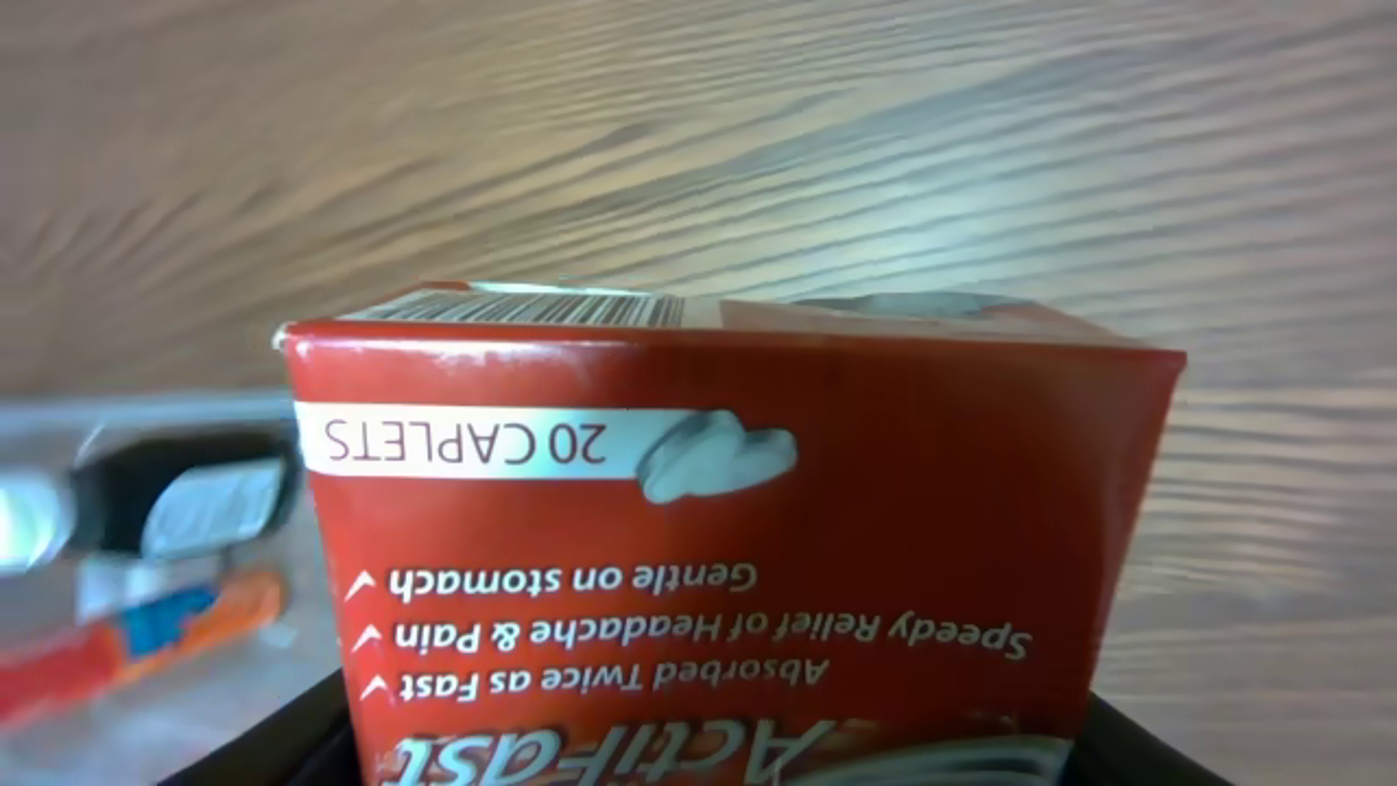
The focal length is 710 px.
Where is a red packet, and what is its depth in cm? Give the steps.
Pixel: (725, 527)
Edges: (324, 534), (1129, 534)
Size in the image = 1129 - 324 = 805 px
Actual size ~ 6.6 cm
Distance from the camera = focal length * actual size / size in the image = 710 * 6.6 / 805 = 5.8 cm
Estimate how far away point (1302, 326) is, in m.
0.237
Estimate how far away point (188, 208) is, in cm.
34.6
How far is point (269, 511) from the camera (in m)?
0.325
